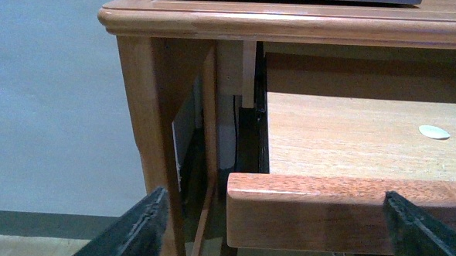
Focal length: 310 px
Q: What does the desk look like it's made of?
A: Brown wood
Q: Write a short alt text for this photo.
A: A wooden desk with a pulled-out drawer stands against a plain pale wall.
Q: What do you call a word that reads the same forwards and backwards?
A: A palindrome
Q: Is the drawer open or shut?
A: The drawer is open.
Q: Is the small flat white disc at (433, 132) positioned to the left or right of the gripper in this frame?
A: right
